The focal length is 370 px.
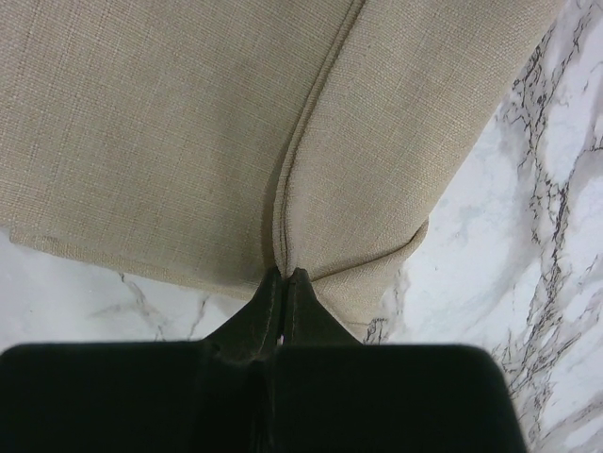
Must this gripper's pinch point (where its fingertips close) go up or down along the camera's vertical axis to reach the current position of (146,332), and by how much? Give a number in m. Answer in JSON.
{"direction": "down", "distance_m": 0.030}

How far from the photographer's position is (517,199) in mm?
189

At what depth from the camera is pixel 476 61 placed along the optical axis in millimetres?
149

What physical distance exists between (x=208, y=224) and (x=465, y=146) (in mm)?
120

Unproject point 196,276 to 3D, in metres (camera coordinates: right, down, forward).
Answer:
(-0.050, 0.022, 0.170)

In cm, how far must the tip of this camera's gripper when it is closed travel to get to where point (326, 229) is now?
3.3

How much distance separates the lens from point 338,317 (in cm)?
18.9

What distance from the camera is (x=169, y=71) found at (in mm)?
135

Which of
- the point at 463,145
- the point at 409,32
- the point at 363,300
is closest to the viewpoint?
the point at 409,32

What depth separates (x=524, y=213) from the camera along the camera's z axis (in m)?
0.194

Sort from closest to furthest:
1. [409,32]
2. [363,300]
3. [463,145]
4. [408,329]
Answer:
[409,32], [463,145], [363,300], [408,329]

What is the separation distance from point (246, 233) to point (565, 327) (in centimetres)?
22.6

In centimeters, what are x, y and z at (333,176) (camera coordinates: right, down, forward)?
(1.3, -2.3, 16.3)

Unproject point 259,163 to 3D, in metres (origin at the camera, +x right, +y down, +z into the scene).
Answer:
(-0.019, -0.028, 0.158)

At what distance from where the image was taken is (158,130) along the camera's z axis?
142 mm

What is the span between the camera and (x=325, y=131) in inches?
6.10

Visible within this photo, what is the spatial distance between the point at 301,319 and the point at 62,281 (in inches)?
4.75

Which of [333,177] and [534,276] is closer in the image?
[333,177]

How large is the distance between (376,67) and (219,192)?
82 millimetres

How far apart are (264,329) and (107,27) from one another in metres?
0.113

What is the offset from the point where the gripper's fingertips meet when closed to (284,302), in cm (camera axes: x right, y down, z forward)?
(0.0, 0.3, -3.7)

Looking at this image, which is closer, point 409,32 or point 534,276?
point 409,32

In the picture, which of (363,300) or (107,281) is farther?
(363,300)

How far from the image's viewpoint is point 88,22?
12.1 cm

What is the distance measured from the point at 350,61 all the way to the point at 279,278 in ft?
0.288

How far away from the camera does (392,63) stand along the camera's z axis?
0.147 m

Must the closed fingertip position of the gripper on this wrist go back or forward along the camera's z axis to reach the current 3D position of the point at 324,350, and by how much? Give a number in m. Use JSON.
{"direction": "back", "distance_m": 0.115}
